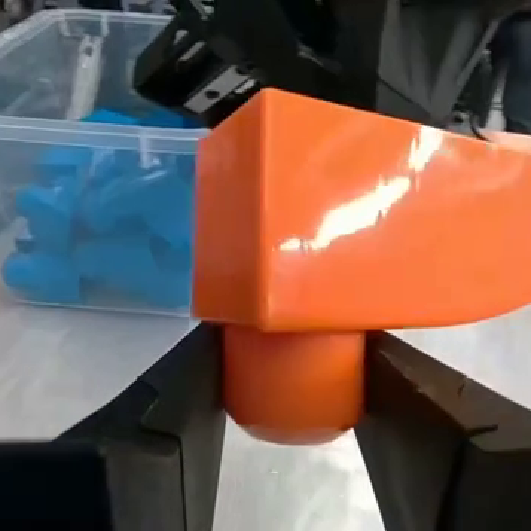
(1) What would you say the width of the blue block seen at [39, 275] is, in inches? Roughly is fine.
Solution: 2 inches
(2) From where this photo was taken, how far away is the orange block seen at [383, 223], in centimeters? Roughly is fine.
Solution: 8 centimeters
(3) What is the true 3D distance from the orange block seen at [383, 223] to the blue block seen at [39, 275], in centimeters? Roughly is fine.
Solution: 30 centimeters
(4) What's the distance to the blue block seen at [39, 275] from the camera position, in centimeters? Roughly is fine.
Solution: 33 centimeters
